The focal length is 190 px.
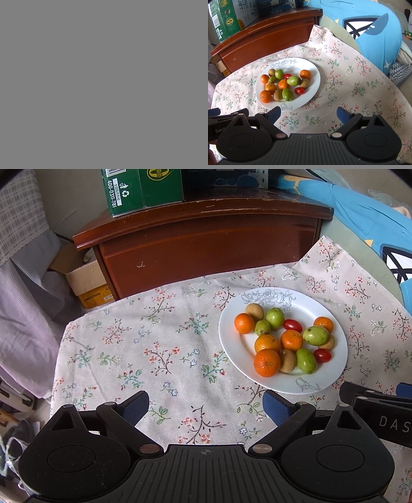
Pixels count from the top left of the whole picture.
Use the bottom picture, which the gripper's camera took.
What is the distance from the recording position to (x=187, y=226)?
0.882 feet

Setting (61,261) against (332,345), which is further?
(61,261)

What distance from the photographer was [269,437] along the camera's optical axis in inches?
2.66

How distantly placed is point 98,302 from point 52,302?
14.0cm

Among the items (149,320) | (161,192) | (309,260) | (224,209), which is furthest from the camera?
(309,260)

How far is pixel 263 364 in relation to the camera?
0.211 metres

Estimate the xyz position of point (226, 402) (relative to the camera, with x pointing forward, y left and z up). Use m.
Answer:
(0.227, -0.023, -0.068)

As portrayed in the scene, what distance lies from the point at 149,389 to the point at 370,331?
0.394 m

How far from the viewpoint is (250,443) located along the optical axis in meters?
0.190

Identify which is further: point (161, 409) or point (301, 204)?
point (301, 204)

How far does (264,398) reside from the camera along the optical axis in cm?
13.4

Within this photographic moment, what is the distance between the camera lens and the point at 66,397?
0.234 metres

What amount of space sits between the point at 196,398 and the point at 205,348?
75mm

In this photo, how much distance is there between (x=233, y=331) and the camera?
0.275 meters

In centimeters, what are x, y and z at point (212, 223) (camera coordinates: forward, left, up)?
(27.3, -0.9, 20.7)

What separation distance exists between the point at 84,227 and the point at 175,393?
328mm

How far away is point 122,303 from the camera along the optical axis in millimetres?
343
